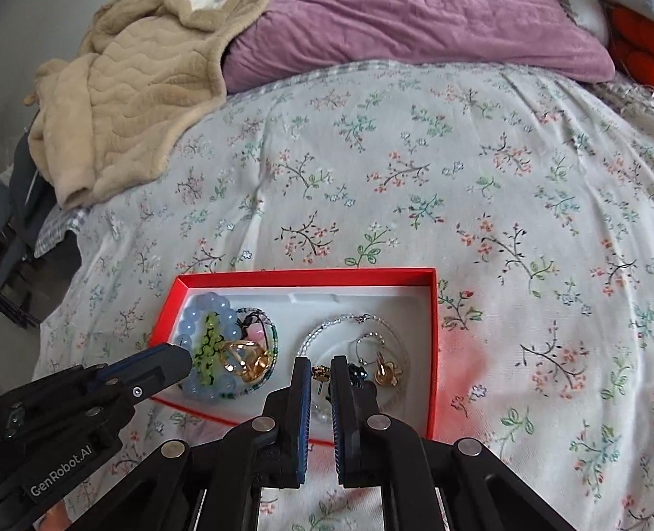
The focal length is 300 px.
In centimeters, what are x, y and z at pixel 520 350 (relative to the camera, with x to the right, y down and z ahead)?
(12.2, 5.1, 15.1)

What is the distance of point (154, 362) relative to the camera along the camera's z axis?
0.125m

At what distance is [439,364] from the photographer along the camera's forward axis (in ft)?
0.550

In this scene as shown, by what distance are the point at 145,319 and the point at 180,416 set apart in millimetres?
114

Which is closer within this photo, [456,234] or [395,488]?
[395,488]

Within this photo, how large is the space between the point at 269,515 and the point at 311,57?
24.47 inches

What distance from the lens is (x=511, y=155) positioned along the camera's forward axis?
0.766 ft

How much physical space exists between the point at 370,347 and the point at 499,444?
0.096m

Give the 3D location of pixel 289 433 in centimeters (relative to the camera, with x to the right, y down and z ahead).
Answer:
(-1.1, 4.8, 7.4)

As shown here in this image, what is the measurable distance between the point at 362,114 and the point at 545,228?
221mm

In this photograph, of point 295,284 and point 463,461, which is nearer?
point 463,461

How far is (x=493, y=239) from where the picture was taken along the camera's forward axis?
0.199m

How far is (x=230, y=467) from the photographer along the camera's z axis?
0.057m

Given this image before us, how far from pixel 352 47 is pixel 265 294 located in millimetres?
478

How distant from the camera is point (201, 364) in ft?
0.543

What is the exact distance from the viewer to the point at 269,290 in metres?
0.185

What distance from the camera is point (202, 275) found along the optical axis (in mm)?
193

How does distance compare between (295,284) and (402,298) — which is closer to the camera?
(402,298)

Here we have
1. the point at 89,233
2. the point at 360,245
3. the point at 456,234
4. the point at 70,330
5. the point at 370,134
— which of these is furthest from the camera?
the point at 89,233

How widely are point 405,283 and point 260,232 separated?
0.532ft

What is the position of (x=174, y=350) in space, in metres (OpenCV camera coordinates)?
(-0.081, 0.044, 0.136)

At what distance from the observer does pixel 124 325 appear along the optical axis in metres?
0.259

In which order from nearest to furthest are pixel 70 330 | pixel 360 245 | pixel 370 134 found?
pixel 360 245
pixel 370 134
pixel 70 330
